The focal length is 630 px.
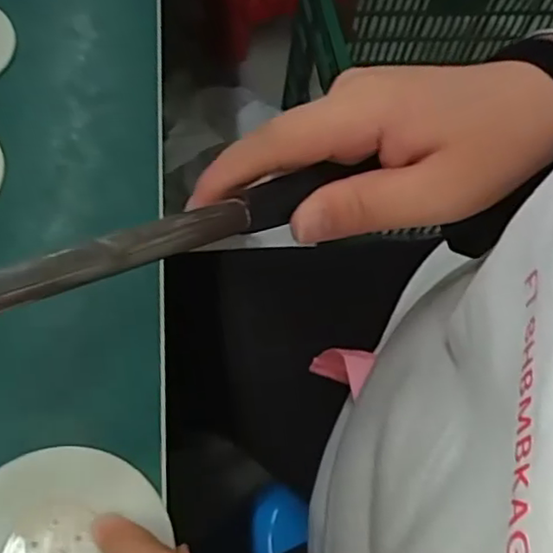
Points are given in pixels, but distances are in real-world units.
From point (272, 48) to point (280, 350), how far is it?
42.24 inches

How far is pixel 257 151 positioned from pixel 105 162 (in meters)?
0.131

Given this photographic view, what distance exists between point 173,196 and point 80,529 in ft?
2.516

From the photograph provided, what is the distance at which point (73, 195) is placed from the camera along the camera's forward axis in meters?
0.324

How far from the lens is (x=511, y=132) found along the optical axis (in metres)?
0.241

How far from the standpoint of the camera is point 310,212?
0.240 meters

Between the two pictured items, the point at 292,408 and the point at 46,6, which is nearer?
the point at 46,6

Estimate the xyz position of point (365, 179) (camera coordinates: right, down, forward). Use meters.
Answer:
(0.035, -0.038, 0.246)

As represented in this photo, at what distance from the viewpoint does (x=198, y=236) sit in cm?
21.2

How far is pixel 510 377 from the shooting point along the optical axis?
188mm

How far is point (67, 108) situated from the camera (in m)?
0.352

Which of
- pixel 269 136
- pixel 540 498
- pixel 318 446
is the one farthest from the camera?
pixel 318 446

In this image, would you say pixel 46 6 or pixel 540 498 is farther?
pixel 46 6

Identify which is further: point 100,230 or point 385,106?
point 100,230

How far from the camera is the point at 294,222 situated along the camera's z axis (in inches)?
9.45

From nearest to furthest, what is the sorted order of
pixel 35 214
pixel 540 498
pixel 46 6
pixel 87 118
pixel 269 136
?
pixel 540 498 → pixel 269 136 → pixel 35 214 → pixel 87 118 → pixel 46 6

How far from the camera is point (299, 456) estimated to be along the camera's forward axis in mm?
556

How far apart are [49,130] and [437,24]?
3.566 ft

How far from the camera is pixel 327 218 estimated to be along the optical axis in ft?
0.794

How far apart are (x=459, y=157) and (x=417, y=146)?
16mm

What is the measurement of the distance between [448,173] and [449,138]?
0.013m

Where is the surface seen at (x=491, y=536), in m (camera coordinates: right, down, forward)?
(0.055, 0.067, 0.165)

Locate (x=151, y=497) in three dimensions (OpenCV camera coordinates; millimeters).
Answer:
(-51, 89, 252)
